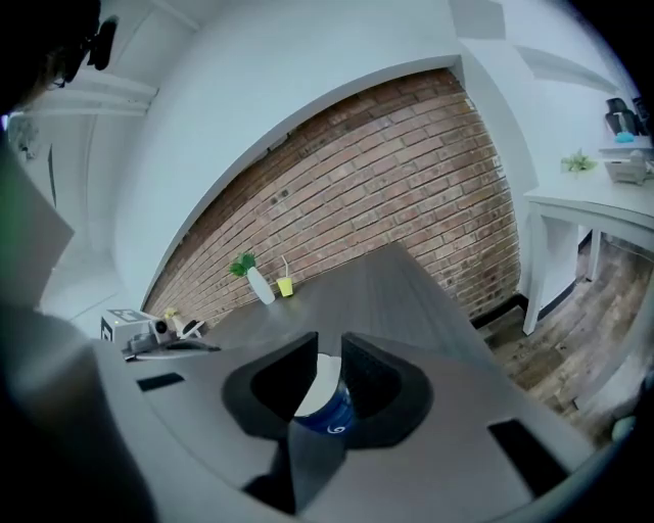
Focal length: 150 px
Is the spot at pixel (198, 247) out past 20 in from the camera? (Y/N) Y
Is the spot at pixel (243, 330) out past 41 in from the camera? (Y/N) N
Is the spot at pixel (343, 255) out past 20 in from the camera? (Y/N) Y
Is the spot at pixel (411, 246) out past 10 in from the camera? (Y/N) Y
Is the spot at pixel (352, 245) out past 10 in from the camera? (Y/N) Y
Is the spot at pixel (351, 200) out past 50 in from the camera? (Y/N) N
